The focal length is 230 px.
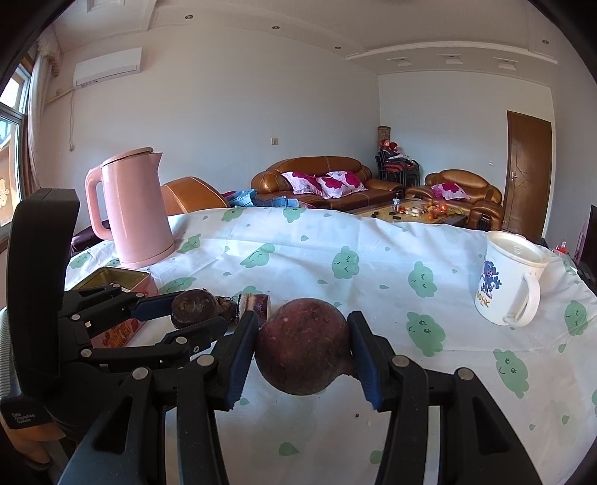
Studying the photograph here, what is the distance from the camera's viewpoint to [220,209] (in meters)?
0.484

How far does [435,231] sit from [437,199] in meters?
2.930

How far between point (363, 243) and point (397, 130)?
14.664 feet

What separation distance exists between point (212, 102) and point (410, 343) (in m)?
2.850

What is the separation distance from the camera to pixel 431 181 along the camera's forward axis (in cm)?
317.8

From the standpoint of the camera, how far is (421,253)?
1.049 ft

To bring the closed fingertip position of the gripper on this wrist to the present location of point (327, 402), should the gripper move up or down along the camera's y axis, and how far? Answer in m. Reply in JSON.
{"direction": "down", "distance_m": 0.078}

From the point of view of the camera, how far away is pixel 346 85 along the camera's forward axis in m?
3.095

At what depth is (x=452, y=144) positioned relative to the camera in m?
2.962

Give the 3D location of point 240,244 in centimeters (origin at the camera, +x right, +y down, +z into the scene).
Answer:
(-11.3, -2.2, 41.3)

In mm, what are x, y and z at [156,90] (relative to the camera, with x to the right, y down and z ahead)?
(-1537, -1775, 1583)

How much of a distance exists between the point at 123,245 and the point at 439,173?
4043mm

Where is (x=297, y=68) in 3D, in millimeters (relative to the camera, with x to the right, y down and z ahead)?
(-58, -2712, 2480)

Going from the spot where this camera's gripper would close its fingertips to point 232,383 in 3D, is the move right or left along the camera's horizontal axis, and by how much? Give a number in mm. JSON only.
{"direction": "left", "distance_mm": 25}

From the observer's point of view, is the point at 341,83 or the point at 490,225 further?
the point at 341,83

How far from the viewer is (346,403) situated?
0.494 feet

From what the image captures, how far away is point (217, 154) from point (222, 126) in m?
0.349

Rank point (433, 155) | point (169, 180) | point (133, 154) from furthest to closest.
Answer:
1. point (433, 155)
2. point (169, 180)
3. point (133, 154)

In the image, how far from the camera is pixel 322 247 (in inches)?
14.97

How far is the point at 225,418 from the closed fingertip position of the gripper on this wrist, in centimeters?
10.7

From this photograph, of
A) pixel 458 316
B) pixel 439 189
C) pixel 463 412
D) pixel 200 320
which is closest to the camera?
pixel 463 412

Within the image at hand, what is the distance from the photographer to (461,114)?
8.551 feet

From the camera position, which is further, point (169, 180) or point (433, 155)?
point (433, 155)

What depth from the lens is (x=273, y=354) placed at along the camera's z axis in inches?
3.62

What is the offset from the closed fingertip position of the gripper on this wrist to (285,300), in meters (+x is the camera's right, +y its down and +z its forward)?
(-0.020, 0.017, 0.152)

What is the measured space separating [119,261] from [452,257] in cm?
65.3

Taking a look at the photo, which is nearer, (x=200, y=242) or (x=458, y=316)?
(x=458, y=316)
